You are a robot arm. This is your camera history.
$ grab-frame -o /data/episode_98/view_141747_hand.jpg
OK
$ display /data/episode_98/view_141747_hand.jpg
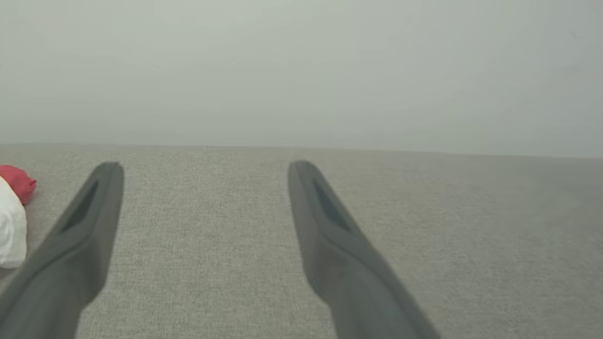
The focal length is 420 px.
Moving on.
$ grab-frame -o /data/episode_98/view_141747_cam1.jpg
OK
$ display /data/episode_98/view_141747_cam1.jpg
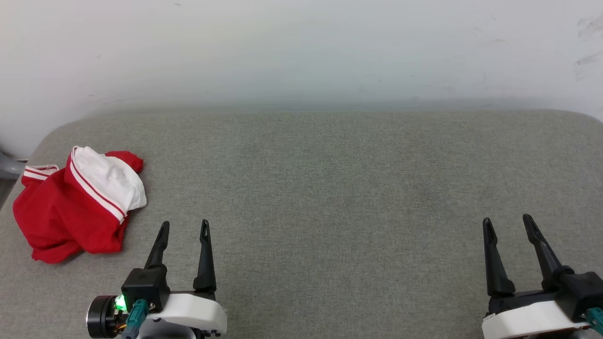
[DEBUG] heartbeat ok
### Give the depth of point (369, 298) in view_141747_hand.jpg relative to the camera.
About 0.073 m

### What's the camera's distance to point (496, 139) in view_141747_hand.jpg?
About 0.728 m

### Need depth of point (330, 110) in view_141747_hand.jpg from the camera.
About 0.655 m

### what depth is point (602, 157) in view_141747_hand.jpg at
About 0.781 m

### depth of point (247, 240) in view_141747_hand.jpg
About 0.323 m

